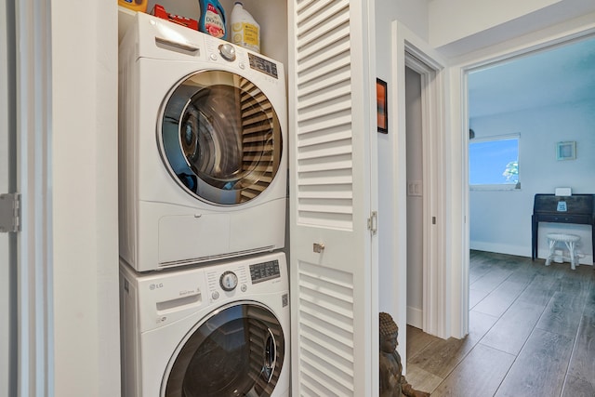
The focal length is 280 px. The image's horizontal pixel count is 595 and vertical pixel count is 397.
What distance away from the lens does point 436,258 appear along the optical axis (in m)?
2.09

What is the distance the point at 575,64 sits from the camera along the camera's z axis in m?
2.83

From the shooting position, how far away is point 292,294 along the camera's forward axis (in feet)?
3.84

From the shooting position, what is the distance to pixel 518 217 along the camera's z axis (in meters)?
4.54

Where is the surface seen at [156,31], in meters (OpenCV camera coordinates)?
(-0.46, -0.54, 0.91)

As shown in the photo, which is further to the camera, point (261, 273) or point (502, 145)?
point (502, 145)

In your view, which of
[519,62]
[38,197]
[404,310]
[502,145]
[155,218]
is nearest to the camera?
[38,197]

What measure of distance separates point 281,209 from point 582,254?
198 inches

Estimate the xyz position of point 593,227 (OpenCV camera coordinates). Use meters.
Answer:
(3.98, 0.39, 3.78)

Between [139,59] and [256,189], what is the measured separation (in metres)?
0.57

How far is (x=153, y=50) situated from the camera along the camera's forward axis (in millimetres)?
899

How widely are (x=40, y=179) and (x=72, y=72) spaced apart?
12.5 inches

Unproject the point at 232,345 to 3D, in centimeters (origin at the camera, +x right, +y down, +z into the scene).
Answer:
(-25, 56, 108)

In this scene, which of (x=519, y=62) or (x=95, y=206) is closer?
(x=95, y=206)

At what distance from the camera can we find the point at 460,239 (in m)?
2.07

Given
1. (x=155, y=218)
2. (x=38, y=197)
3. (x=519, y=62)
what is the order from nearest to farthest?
(x=38, y=197)
(x=155, y=218)
(x=519, y=62)

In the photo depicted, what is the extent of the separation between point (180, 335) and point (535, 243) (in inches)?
205

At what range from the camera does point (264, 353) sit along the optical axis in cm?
115

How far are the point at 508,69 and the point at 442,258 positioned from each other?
2.32m

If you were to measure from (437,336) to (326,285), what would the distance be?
1592 mm

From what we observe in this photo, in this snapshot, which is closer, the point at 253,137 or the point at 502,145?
the point at 253,137

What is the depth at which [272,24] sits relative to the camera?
4.74ft

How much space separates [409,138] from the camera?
229 cm
